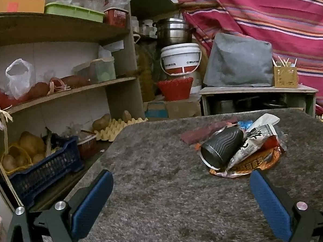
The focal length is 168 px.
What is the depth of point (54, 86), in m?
0.506
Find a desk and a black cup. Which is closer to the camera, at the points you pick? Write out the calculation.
Desk: pixel (169, 222), depth ~ 20.9 cm
Black cup: pixel (222, 148), depth ~ 28.3 cm
Depths: 20.9 < 28.3
Closer to the camera: desk
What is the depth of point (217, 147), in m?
0.284
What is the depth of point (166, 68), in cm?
118.6
